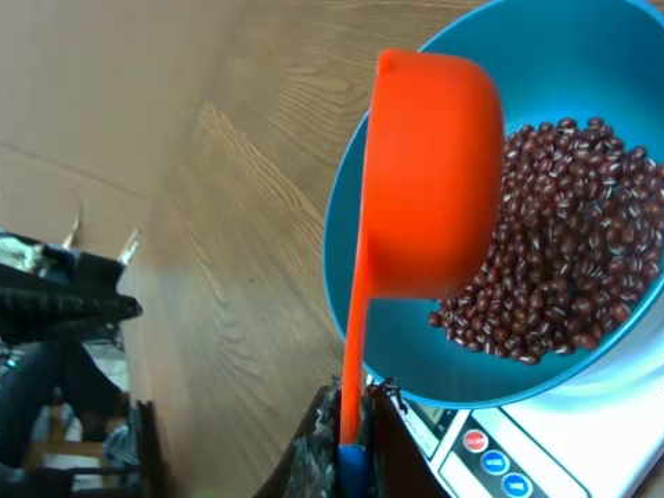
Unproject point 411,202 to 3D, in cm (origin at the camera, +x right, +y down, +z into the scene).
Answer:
(1.7, -1.0, 9.5)

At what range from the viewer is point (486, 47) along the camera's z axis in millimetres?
202

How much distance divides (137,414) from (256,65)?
527 mm

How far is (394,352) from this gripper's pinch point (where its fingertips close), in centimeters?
10.9

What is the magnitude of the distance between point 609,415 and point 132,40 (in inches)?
33.59

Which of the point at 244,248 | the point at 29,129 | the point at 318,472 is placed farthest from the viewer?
the point at 29,129

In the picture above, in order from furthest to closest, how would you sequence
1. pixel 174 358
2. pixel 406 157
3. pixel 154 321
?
pixel 154 321, pixel 174 358, pixel 406 157

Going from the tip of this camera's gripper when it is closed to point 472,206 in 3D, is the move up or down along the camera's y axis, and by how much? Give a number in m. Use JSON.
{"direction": "up", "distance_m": 0.044}

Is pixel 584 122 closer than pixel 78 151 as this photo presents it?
Yes

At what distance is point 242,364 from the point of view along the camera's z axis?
1.535 feet

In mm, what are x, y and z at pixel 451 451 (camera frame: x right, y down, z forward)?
(65, 109, 238)

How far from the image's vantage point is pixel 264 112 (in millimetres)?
617

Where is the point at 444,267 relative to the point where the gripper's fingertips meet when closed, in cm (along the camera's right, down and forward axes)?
(1.9, -3.0, 0.5)

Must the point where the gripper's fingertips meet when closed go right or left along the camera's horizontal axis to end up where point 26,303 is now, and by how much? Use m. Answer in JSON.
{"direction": "left", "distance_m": 0.142}

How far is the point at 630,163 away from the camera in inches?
7.00

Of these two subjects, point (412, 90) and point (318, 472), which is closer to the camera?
point (318, 472)

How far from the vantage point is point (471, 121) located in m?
0.096

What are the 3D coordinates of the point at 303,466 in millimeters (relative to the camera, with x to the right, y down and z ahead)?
(-4, 30, 61)

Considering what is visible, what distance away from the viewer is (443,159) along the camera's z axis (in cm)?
9.5

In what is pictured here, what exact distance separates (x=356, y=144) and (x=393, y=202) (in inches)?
5.90

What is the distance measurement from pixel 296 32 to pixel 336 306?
1.713 feet

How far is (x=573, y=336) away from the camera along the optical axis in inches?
6.95

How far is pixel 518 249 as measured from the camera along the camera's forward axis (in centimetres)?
20.4

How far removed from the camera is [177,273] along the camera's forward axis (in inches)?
27.39

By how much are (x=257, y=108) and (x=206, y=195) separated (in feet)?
0.510

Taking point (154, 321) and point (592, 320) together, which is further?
point (154, 321)

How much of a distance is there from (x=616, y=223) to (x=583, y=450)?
0.097 m
